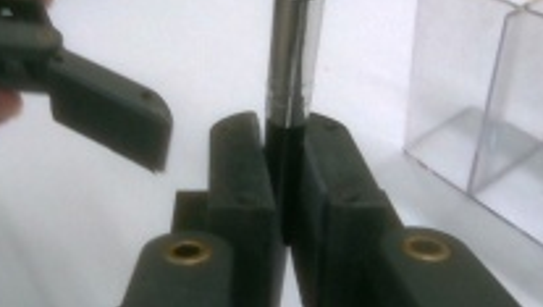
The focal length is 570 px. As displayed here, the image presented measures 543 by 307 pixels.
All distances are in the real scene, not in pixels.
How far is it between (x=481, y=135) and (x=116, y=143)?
0.505 feet

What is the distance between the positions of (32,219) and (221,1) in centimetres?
22.4

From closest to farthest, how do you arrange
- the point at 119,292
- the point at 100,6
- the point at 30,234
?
the point at 119,292
the point at 30,234
the point at 100,6

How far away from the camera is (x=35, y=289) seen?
0.804ft

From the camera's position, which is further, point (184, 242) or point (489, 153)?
point (489, 153)

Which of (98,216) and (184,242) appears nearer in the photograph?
(184,242)

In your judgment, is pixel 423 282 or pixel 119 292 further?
pixel 119 292

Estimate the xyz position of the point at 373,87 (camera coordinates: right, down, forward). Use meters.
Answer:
(0.059, -0.039, 0.337)

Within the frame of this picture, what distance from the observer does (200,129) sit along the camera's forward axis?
0.318 meters

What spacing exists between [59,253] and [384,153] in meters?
0.166

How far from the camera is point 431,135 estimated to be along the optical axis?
27.1 cm

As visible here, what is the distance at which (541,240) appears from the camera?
0.249 metres

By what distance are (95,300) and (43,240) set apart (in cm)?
4.7

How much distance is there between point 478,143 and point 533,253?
0.051 meters

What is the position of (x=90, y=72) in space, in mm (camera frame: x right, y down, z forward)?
(-50, -22, 152)

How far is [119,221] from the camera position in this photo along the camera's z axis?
10.71 inches

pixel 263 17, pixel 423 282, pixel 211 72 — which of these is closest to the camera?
pixel 423 282

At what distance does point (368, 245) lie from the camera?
7.7cm

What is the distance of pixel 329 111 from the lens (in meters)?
0.323

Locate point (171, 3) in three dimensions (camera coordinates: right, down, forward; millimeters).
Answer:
(-77, -115, 426)

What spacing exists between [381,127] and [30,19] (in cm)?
19.7

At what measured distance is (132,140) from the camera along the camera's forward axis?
0.516 ft

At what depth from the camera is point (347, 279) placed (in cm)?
8.0
